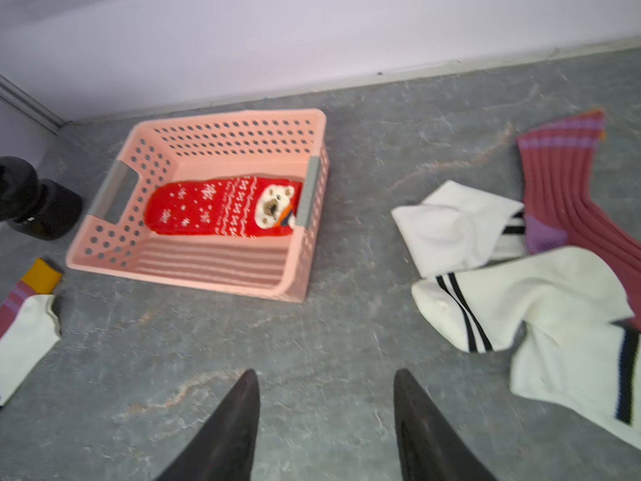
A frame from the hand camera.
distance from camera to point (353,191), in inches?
14.2 inches
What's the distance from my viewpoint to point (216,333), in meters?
0.334 meters
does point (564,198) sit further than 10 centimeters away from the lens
Yes
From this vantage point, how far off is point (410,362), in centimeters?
27.2 centimeters
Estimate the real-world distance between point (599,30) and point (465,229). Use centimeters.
32.9 centimeters
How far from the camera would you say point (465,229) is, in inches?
11.0 inches
